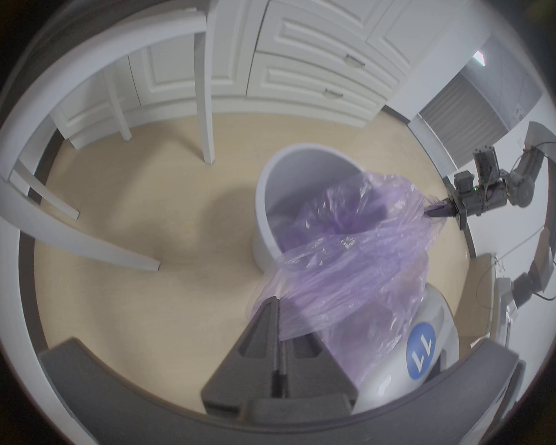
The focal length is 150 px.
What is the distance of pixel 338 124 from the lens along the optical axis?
741 mm

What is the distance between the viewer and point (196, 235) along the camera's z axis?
347 millimetres

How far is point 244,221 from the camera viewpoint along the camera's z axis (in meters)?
0.40

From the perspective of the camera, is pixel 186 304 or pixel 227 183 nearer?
pixel 186 304

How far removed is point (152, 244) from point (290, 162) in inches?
14.65

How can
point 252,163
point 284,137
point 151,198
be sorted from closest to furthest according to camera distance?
point 151,198, point 252,163, point 284,137

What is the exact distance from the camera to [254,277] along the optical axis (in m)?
0.35

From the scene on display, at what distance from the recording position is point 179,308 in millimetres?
278

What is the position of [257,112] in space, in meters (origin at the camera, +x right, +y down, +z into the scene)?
(-0.091, -0.492, 0.573)

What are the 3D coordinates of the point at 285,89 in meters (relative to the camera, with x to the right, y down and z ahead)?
(0.032, -0.547, 0.487)

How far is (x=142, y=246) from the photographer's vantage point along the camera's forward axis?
11.60 inches

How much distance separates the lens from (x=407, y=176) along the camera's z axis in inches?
31.94

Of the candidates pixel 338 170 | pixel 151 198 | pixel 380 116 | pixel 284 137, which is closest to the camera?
pixel 338 170

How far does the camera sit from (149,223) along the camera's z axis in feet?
1.05

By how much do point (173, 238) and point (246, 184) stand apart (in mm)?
251

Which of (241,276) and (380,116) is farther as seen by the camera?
(380,116)

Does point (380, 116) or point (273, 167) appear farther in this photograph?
point (380, 116)

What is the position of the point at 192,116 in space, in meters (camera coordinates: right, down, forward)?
(-0.345, -0.431, 0.475)

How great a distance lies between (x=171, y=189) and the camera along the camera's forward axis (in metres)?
0.36

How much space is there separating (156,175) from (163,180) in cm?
3.3

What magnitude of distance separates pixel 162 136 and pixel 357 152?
88.0 centimetres

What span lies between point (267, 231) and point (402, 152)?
4.853 ft

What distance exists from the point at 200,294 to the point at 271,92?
73.1cm
